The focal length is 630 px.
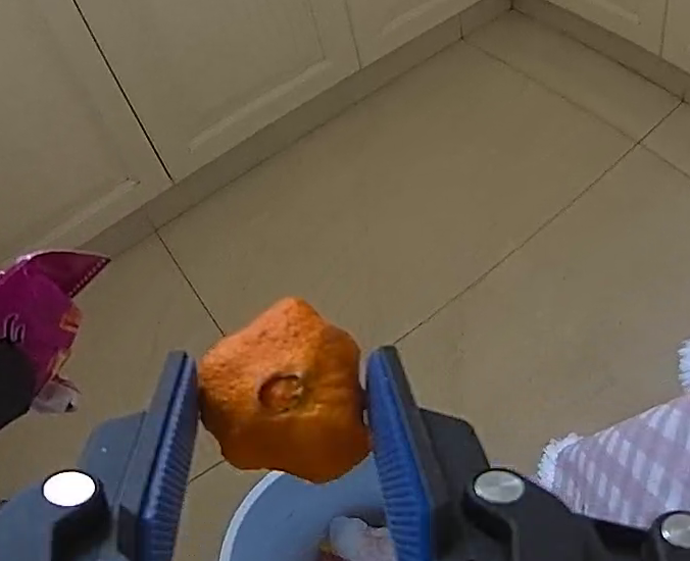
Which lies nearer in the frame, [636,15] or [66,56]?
[66,56]

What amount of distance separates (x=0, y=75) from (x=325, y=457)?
87.3 cm

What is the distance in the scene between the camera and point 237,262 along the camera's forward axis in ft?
3.47

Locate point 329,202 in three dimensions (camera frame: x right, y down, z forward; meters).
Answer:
(-0.027, -0.136, 1.093)

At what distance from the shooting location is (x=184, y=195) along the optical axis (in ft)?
3.68

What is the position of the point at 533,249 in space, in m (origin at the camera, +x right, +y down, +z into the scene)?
(0.296, -0.044, 0.960)

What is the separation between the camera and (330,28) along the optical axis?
1067 millimetres

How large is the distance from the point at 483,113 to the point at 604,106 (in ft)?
0.79

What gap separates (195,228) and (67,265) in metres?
1.00

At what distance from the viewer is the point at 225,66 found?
992 mm

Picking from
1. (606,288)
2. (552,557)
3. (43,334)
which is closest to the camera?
(552,557)

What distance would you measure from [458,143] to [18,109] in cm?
75.3

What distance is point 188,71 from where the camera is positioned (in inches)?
37.59

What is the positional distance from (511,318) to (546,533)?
858 mm

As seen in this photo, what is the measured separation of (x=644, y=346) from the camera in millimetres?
830

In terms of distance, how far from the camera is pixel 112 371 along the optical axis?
3.194 feet

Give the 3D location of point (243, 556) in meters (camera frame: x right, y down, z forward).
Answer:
(-0.089, 0.261, 0.547)

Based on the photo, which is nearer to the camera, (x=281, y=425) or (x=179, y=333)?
(x=281, y=425)

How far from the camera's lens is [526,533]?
7.3cm

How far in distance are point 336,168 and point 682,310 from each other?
0.65 m

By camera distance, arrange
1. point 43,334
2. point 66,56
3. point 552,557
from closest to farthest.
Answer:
point 552,557, point 43,334, point 66,56

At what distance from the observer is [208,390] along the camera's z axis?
4.67 inches

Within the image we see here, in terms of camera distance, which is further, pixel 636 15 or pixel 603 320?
pixel 636 15
